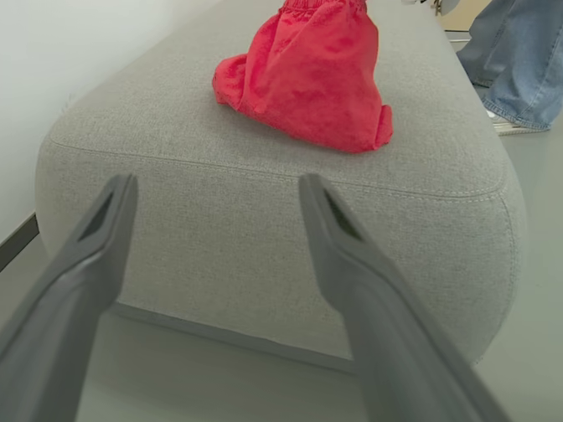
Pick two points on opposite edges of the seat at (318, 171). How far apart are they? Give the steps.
Real size ≈ 54.2 cm
Endpoints: (57, 121), (525, 212)
Size in the image = sqrt((525 - 57)^2 + (212 - 121)^2) = 477 px
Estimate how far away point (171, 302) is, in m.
0.518
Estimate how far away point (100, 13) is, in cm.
96.0
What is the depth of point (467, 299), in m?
0.391
